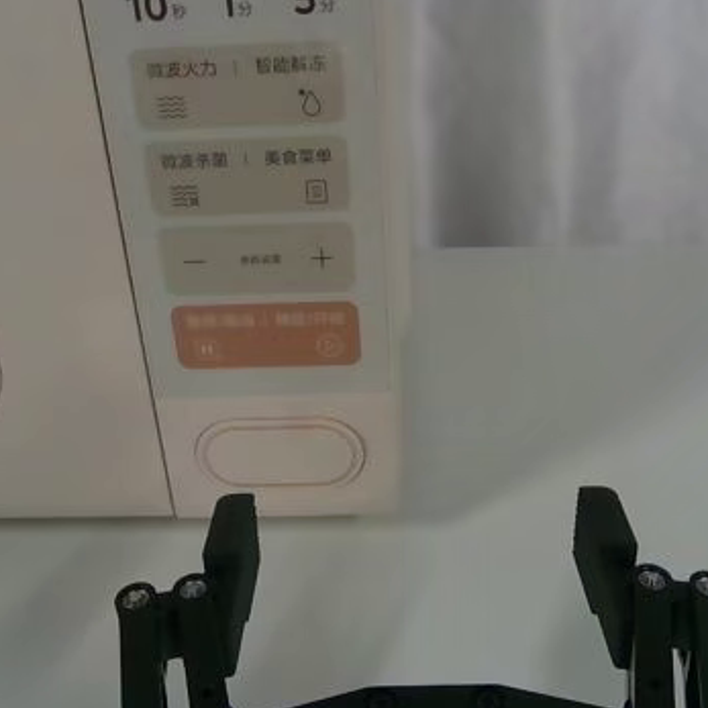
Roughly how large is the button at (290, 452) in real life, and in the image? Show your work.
Physical size ≈ 5.7 cm
Edges: (196, 452), (364, 452)
Size in the image = 364 - 196 = 168 px
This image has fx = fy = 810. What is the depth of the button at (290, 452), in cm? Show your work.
Distance = focal length · physical size / size in the image = 810 · 5.7 / 168 = 27.5 cm
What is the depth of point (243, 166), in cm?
23.1
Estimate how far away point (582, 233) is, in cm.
59.7
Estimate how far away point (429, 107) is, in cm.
56.5
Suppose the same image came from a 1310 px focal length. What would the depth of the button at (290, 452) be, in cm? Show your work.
Distance = focal length · physical size / size in the image = 1310 · 5.7 / 168 = 44.4 cm
